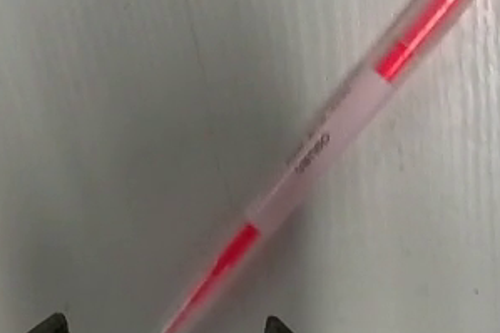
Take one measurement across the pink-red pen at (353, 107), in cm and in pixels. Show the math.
Physical span ≈ 1.1 cm
Opposite edges: (336, 92), (370, 121)
Apparent span = √((370 - 336)² + (121 - 92)²) = 45 px
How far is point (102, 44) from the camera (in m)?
0.174
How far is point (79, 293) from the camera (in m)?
0.201
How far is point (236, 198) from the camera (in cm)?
17.9
